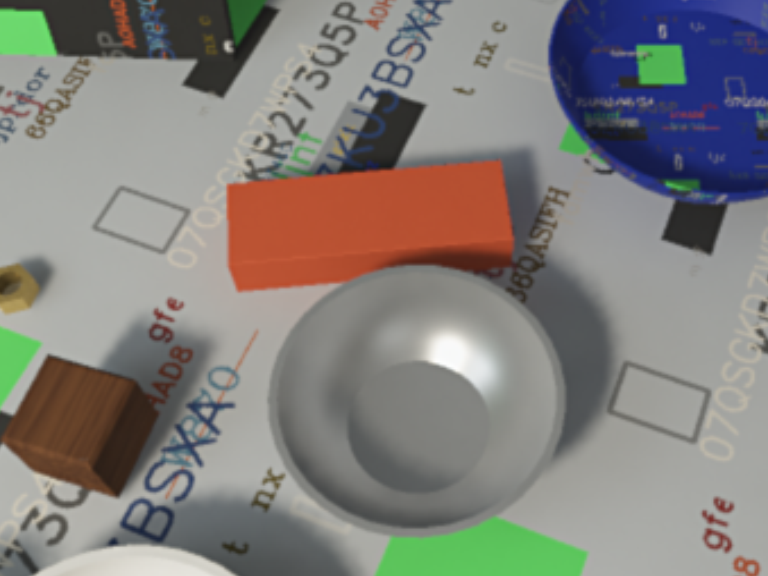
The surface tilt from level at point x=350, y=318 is 62 deg.
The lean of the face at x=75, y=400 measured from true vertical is 90 deg.
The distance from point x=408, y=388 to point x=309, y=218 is 75 millimeters.
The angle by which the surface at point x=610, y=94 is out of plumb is 90 deg.
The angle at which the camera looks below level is 60 deg.
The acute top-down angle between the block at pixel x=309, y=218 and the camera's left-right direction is 4 deg.
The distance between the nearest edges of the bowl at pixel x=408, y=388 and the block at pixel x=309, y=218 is 17 millimeters.
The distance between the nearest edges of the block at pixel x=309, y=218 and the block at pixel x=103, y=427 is 56 millimeters.
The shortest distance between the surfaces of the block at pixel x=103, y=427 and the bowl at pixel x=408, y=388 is 45 millimeters.
